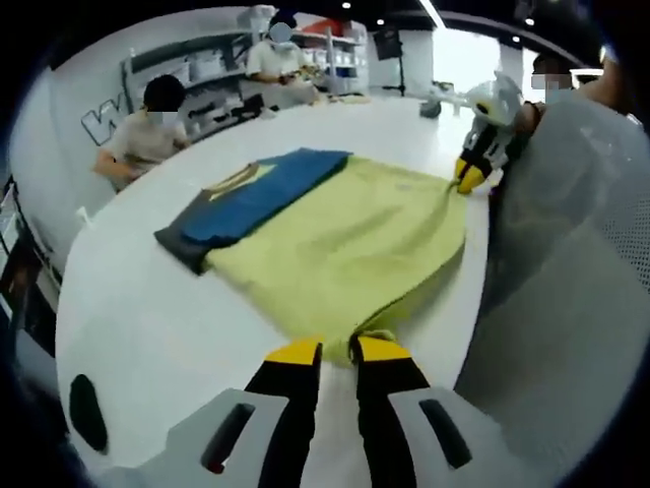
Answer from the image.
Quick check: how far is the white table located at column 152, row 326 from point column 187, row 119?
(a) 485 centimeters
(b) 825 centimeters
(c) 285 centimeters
(c) 285 centimeters
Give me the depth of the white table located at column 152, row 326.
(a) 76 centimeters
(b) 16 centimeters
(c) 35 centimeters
(b) 16 centimeters
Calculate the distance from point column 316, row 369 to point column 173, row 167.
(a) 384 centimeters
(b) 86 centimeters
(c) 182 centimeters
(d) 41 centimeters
(b) 86 centimeters
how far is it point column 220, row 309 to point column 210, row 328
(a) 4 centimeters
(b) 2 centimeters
(b) 2 centimeters
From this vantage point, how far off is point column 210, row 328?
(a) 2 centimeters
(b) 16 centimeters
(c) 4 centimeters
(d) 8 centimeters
(b) 16 centimeters
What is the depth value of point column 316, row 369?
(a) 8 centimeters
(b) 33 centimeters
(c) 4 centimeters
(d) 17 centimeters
(a) 8 centimeters
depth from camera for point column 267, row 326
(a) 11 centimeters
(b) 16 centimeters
(b) 16 centimeters
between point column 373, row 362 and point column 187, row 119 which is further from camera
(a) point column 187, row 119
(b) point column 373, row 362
(a) point column 187, row 119
